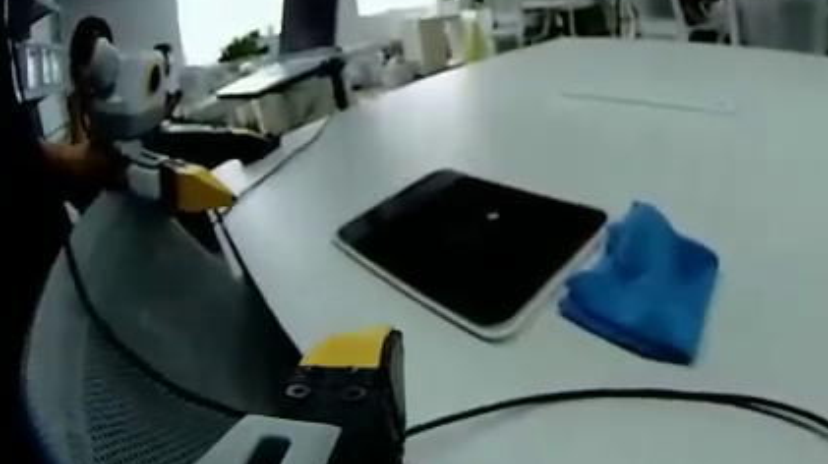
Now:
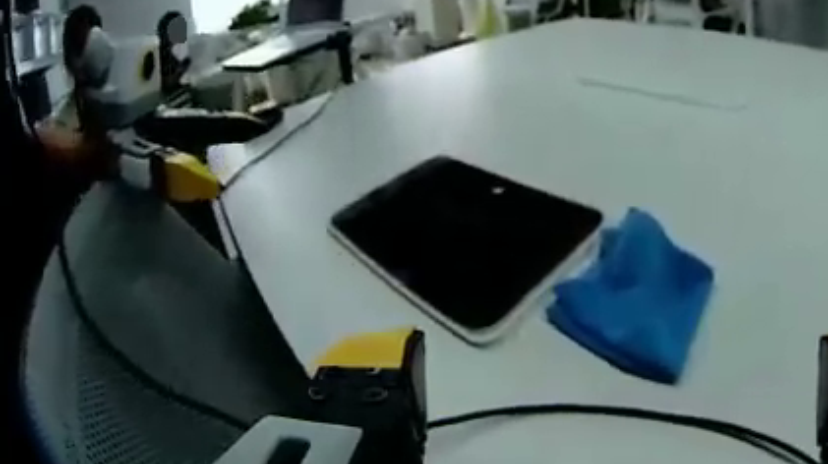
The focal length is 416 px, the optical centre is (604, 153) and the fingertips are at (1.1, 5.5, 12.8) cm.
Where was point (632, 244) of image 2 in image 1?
[637, 237]
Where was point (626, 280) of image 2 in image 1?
[634, 271]
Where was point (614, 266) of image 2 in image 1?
[622, 258]
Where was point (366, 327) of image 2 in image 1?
[350, 328]
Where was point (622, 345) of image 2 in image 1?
[635, 330]
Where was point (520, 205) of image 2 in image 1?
[524, 210]
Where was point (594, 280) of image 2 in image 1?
[605, 271]
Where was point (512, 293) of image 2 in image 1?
[523, 291]
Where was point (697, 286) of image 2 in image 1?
[703, 271]
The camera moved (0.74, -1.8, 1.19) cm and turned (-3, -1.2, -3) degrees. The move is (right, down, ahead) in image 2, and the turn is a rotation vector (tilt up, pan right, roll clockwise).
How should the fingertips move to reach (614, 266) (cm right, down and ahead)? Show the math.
In image 1: (622, 258)
Lens distortion: small
With the camera's turn undone = (622, 258) rotated by (3, 1.2, 3) degrees = (626, 236)
Disparity in y = 236 - 266 = -30 px
Pixels from centre = 236 - 153 = 83 px
Depth = (focal length * move down - pixels from centre * move ahead) / disparity = (416 * (-1.8) - 83 * 1.19) / (-30) = (-748.8 - 98.77) / (-30) = -847.57 / (-30) = 28.3 cm
Right of the camera ~ 0.7 cm
Down from the camera ~ 7.9 cm
From the fingertips = (right, down, depth) - fingertips = (0.7, 7.9, 28.3) - (1.1, 5.5, 12.8) = (-0.4, 2.4, 15.5) cm
Between the fingers? no
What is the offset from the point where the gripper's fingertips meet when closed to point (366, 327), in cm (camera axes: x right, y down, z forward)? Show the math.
In image 1: (350, 328)
Lens distortion: too large to triangulate
Depth ~ 23.5 cm
Right of the camera ~ -16.5 cm
Down from the camera ~ 12.0 cm
From the fingertips = (right, down, depth) - fingertips = (-16.5, 12.0, 23.5) - (1.1, 5.5, 12.8) = (-17.6, 6.5, 10.7) cm
Between the fingers? no
